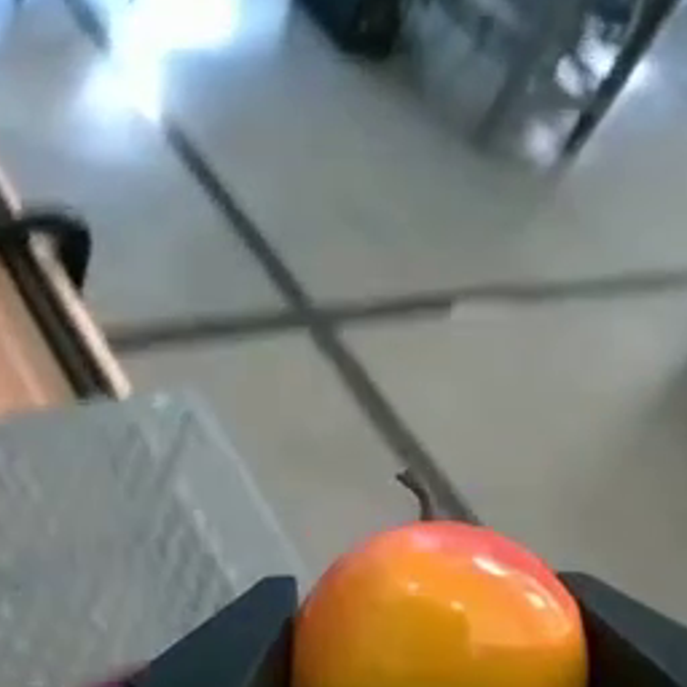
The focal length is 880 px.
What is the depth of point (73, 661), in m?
0.336
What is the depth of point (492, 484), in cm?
204.5
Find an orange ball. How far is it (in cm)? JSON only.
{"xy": [438, 634], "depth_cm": 8.6}
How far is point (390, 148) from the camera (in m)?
2.932
